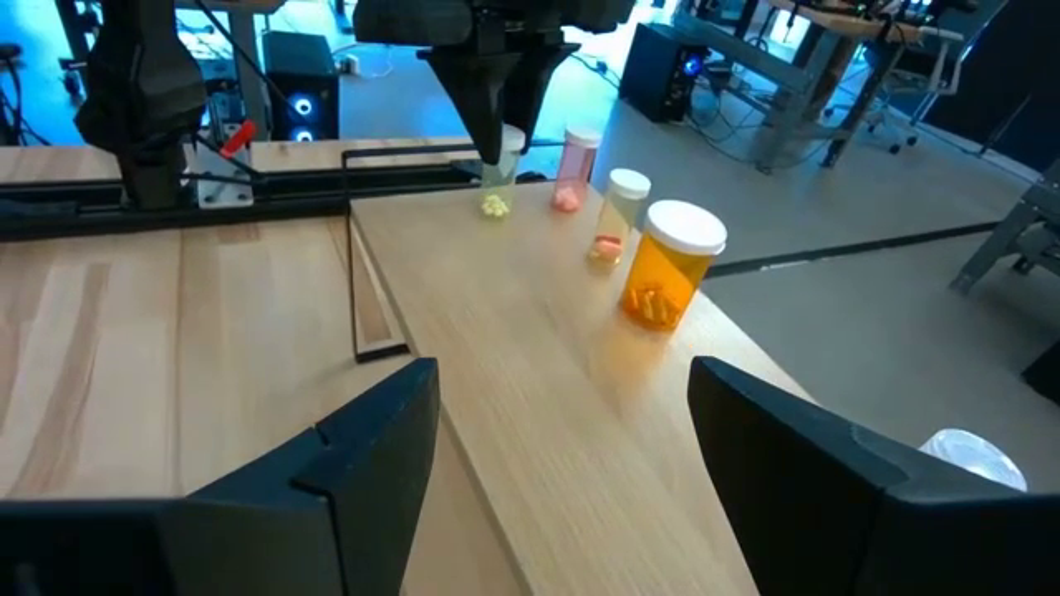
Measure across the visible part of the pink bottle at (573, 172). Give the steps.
Actual span ≈ 6.1 cm
Edges: (566, 210), (583, 129)
Apparent span = √((583 - 566)² + (210 - 129)²) = 83 px
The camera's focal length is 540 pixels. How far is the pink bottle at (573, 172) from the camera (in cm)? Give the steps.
Depth = focal length × actual span / apparent span = 540 × 6.1 / 83 = 39.7 cm
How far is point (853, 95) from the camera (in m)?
3.248
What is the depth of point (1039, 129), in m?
3.447
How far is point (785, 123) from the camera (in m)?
2.876
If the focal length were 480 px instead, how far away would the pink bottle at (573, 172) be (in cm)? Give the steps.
Depth = focal length × actual span / apparent span = 480 × 6.1 / 83 = 35.3 cm
